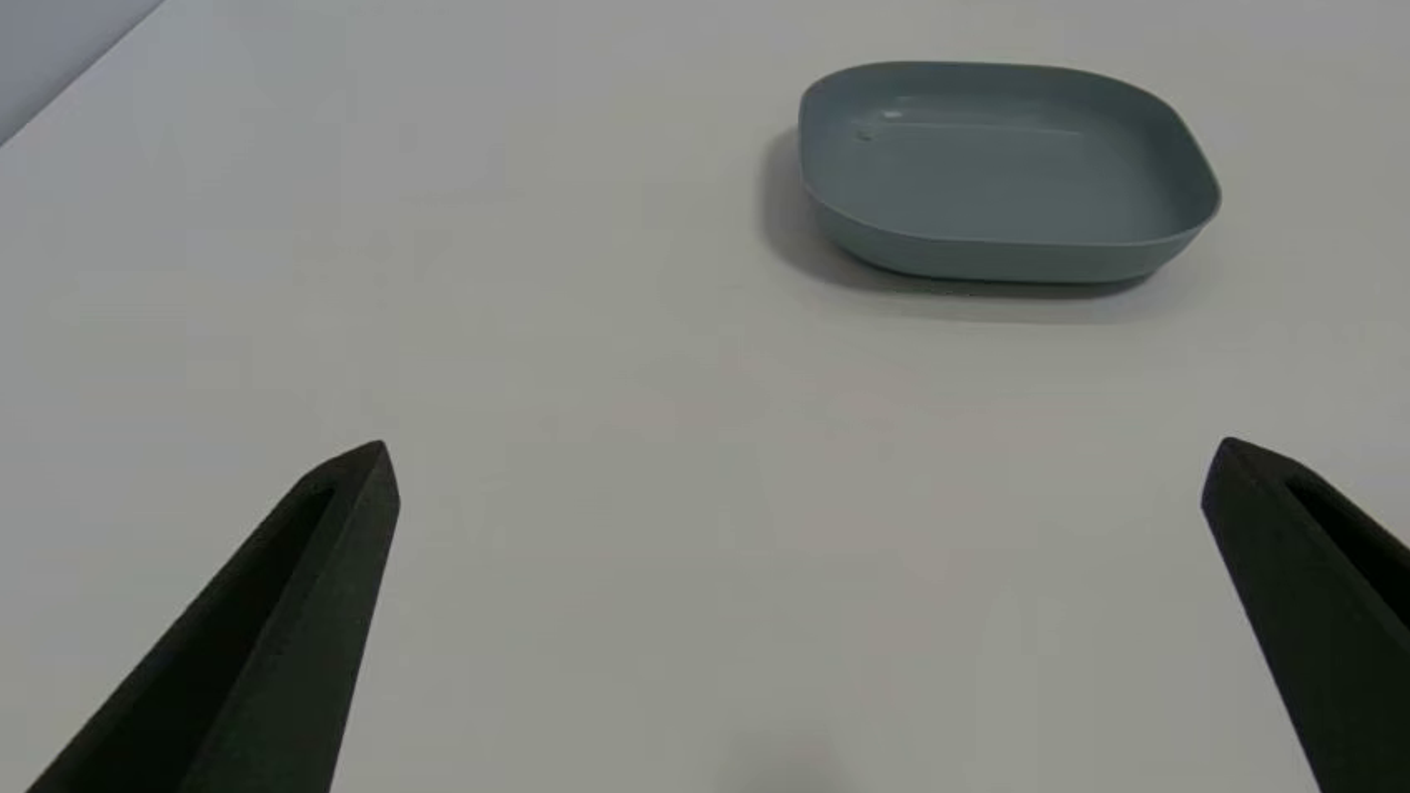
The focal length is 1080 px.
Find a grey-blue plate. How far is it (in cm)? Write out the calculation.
Position in the image: (1006, 167)
Edge pixels: (799, 164), (1217, 184)
Size in pixels = sqrt((1217 - 799)^2 + (184 - 164)^2) = 418 px
Real size: about 14.0 cm
Depth = focal length * real size / size in pixels = 1080 * 14.0 / 418 = 36.2 cm
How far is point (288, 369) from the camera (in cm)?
31.0
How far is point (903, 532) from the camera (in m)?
0.26
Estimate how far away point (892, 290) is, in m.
0.34
